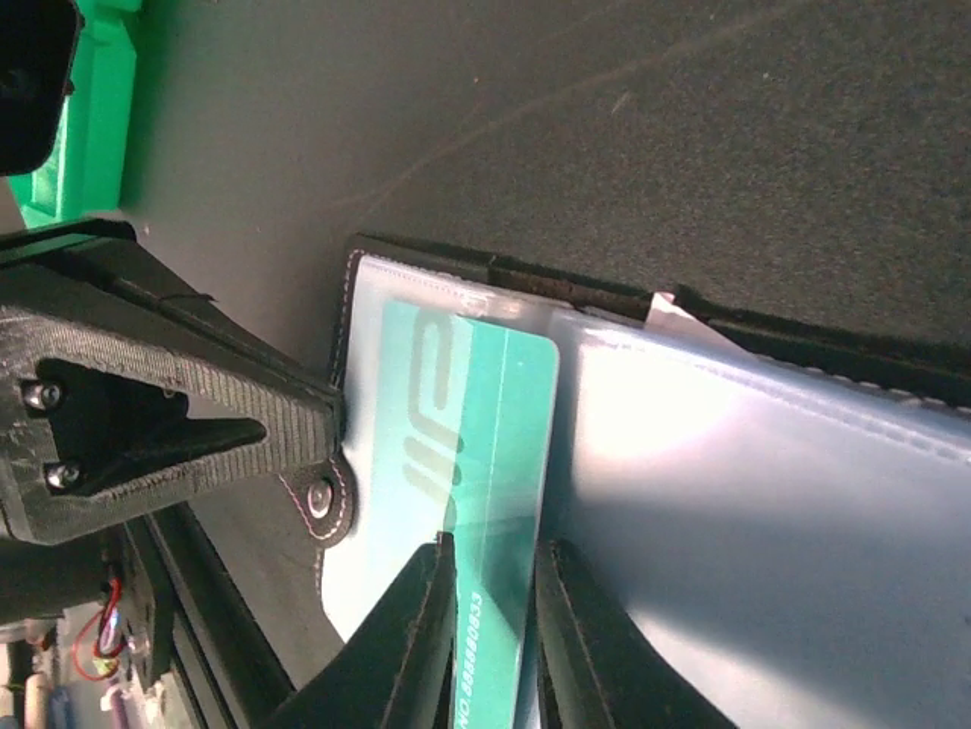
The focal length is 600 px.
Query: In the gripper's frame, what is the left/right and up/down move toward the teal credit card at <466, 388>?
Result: Left 0.005 metres / up 0.023 metres.
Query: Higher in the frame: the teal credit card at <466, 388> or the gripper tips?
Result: The teal credit card at <466, 388>.
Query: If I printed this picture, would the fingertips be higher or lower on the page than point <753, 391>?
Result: Lower.
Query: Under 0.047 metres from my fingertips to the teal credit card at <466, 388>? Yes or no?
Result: Yes.
